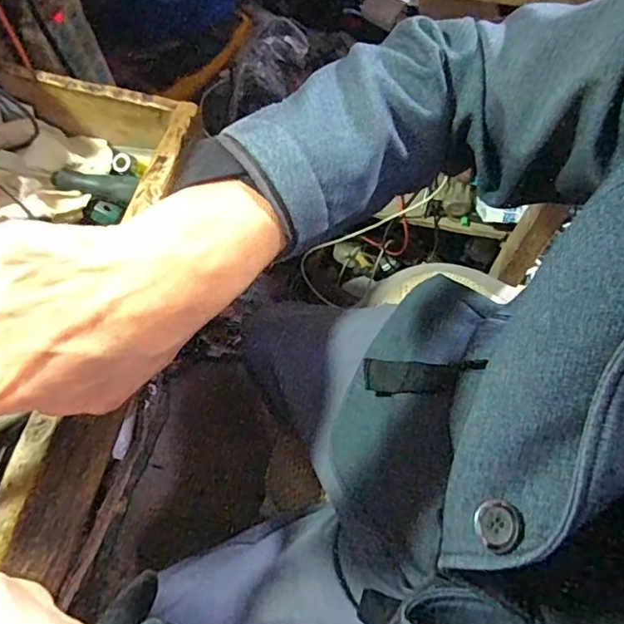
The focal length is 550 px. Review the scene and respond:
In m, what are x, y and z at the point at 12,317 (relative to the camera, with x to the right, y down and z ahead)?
(-0.128, 0.001, 0.238)

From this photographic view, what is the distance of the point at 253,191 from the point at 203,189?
25 millimetres

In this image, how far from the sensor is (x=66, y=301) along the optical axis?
0.243 metres

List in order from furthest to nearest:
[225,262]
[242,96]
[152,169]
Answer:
1. [242,96]
2. [152,169]
3. [225,262]

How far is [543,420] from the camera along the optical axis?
241 millimetres

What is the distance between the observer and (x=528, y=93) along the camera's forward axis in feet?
0.953

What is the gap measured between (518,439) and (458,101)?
0.194 meters

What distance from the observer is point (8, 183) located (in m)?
0.485

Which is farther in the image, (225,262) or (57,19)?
(57,19)

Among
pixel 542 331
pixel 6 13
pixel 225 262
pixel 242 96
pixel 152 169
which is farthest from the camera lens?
pixel 242 96

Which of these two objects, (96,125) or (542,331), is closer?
(542,331)

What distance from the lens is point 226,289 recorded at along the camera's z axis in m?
0.271

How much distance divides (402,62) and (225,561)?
464 mm

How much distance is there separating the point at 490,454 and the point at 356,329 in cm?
36.0

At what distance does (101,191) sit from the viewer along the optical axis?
480mm

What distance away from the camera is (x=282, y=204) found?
28.1 centimetres

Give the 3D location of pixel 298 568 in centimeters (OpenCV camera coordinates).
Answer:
(-1.2, 22.0, 51.6)

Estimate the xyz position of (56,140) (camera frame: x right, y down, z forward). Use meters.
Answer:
(-0.233, -0.157, 0.485)

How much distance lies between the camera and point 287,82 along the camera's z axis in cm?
74.2

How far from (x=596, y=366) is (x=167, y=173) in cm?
32.6

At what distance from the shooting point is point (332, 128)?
0.972ft

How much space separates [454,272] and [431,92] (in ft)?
1.241
